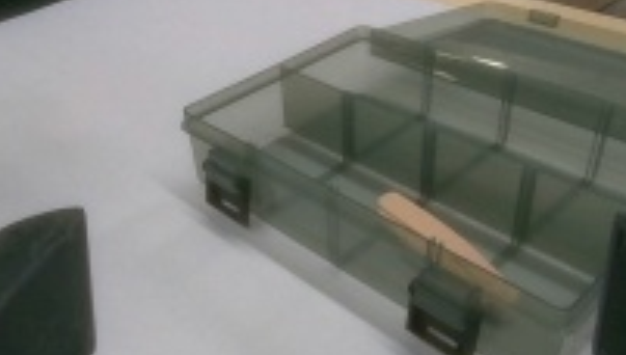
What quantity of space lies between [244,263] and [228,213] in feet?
0.09

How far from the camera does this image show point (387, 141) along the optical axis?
0.32 metres

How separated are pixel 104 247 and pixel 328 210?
0.356 feet

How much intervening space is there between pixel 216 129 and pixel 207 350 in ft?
0.33

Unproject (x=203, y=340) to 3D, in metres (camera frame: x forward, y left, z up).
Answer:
(0.254, 0.042, -0.062)

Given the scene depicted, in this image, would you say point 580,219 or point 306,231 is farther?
point 306,231

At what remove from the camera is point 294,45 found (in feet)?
1.52

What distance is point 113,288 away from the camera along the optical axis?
0.918 feet

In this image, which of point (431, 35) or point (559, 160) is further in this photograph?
point (431, 35)

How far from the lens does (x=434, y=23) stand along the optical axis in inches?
17.22

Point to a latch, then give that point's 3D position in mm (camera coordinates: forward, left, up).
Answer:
(440, 328), at (238, -44, -53)

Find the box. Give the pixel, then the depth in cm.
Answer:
[496, 175], 28.2 cm

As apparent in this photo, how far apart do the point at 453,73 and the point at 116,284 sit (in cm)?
19.8

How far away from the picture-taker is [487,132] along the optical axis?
1.163 ft

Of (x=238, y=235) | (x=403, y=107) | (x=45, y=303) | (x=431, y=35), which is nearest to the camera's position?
(x=45, y=303)

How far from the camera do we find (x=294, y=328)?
0.845 ft

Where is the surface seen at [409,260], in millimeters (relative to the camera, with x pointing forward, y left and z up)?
(242, -34, -30)

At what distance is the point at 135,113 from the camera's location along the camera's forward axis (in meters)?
0.40

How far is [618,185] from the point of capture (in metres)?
0.31
